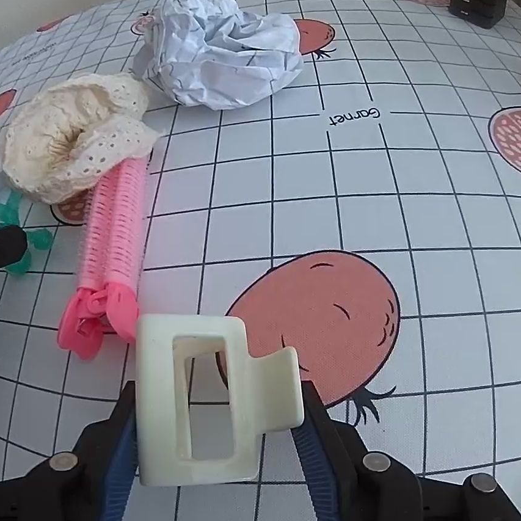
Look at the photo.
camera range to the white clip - 10.5 centimetres
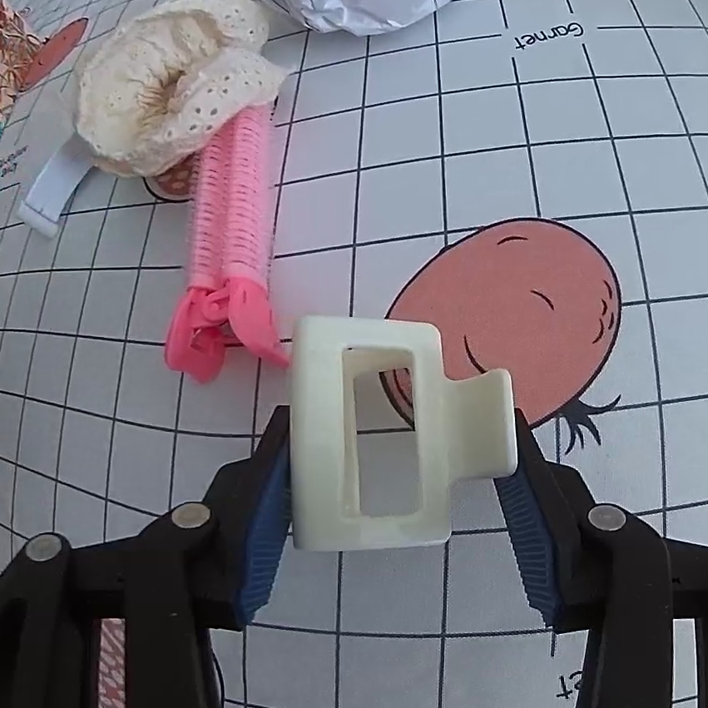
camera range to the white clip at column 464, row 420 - 10.3 centimetres
